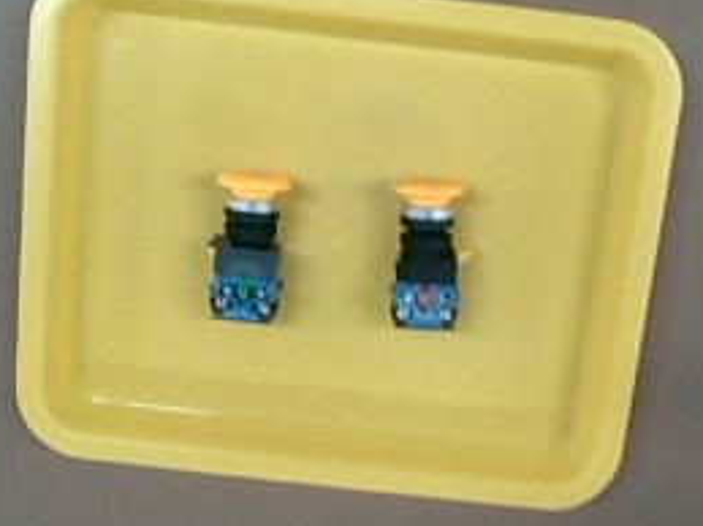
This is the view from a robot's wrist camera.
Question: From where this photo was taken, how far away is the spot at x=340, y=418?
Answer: 23.6 in from the camera.

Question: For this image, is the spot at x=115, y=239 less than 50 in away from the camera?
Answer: yes

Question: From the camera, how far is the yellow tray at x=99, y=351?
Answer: 23.6 in from the camera.

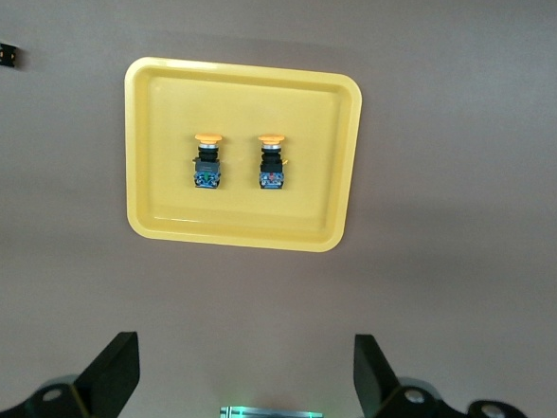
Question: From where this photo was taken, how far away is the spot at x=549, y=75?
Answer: 21.0 in from the camera.

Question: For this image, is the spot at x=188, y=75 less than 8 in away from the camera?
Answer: no

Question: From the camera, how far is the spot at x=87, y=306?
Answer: 24.8 in from the camera.

